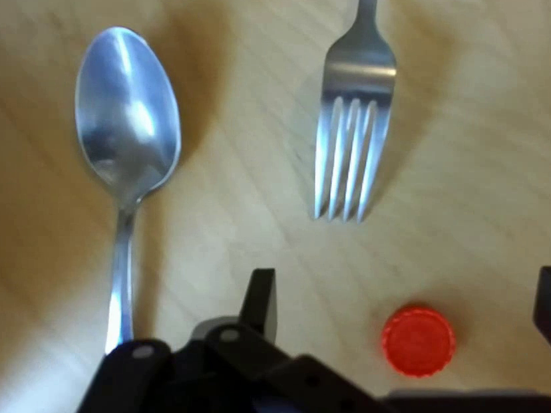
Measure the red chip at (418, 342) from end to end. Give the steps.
Actual span ~ 3.4 cm
Opposite edges: (391, 314), (444, 368)
Span in the image = sqrt((444 - 391)**2 + (368 - 314)**2) = 76 px
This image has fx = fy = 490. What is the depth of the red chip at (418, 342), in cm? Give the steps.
Distance from the camera = focal length * actual span / span in the image = 490 * 3.4 / 76 = 21.9 cm
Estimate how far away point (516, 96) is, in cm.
20.4
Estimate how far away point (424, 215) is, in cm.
21.2
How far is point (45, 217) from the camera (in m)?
0.218
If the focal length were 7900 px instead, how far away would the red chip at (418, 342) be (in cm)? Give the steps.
Distance from the camera = focal length * actual span / span in the image = 7900 * 3.4 / 76 = 353.4 cm
